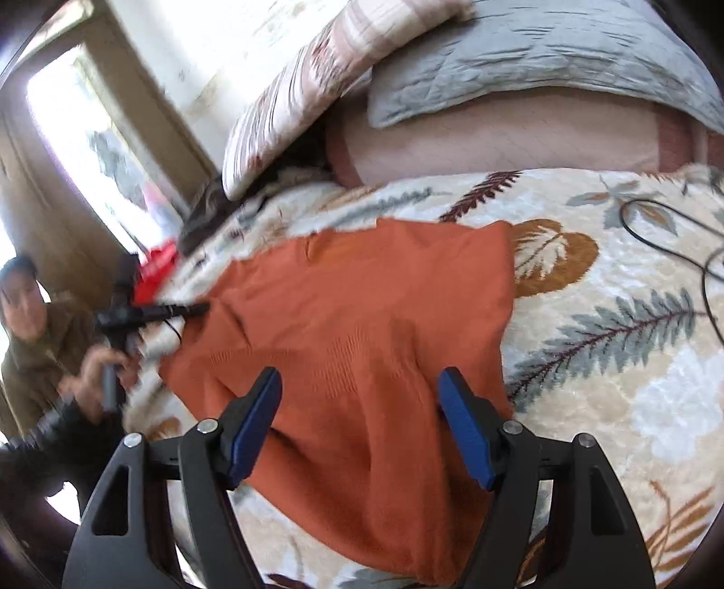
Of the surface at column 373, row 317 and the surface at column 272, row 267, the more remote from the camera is the surface at column 272, row 267.
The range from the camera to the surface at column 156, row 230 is 100 cm.
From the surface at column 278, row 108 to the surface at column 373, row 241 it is 34 cm.
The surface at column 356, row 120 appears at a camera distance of 49 cm.
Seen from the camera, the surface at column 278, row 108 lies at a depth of 43 cm.
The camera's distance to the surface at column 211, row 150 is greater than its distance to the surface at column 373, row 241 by 74 cm.
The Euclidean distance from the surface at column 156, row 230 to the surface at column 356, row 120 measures 105 cm.
